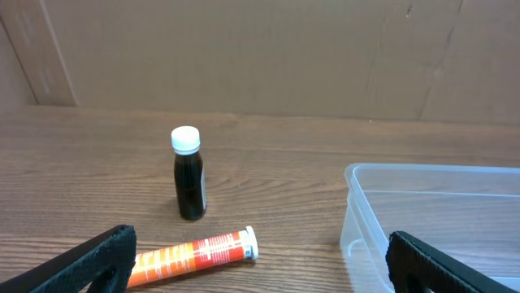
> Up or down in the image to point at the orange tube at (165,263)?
The answer is down.
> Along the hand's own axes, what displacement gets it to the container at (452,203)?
It's 21.5 cm to the right, 11.4 cm down and 16.6 cm forward in the gripper's frame.
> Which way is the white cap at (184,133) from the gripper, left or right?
I'm going with left.
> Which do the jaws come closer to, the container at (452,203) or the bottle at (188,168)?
That's the bottle.
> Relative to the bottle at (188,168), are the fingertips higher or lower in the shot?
In the shot, the fingertips appear lower than the bottle at (188,168).
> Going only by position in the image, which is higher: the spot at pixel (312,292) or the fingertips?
The fingertips are higher in the image.
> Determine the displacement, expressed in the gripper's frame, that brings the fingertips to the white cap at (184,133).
In gripper coordinates, the offset from the fingertips to the white cap at (184,133) is 8.3 cm to the left, 4.0 cm down and 19.2 cm forward.
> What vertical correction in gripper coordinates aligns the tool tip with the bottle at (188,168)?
In the gripper frame, the vertical correction needed to align with the bottle at (188,168) is 7.6 cm down.
